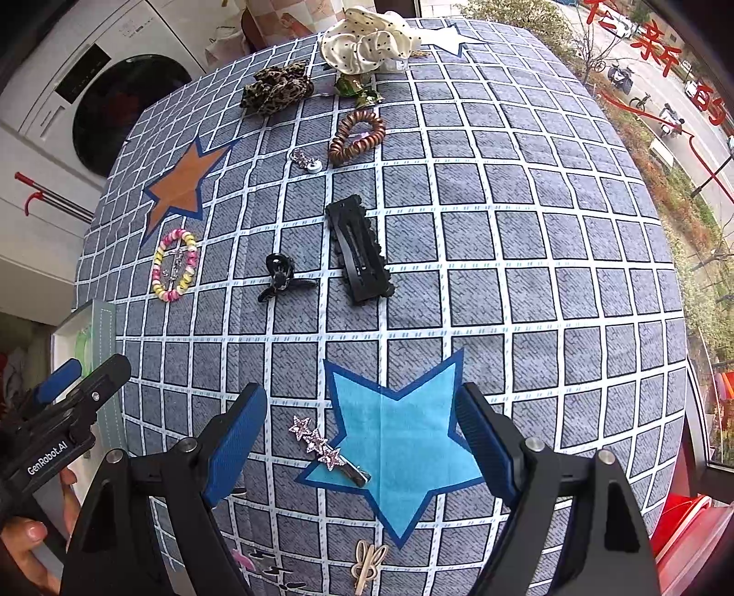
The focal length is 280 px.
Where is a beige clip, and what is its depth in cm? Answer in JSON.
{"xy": [378, 555], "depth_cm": 14.4}
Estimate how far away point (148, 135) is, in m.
0.32
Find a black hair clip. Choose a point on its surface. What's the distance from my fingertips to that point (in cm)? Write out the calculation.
Where the fingertips would meet: pixel (361, 390), depth ≈ 12.9 cm
Black hair clip: pixel (281, 267), depth ≈ 18.4 cm
Ahead = object depth - fingertip depth = 18.4 - 12.9 = 5.5 cm
Right of the fingertips ≈ -5.4 cm
Down from the fingertips ≈ -6.7 cm
Total distance = sqrt(ahead^2 + right^2 + down^2) = sqrt(5.5^2 + (-5.4)^2 + (-6.7)^2) = 10.2 cm
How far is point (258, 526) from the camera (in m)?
0.16
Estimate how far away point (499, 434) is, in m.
0.07
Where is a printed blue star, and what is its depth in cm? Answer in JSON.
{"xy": [401, 437], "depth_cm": 16.0}
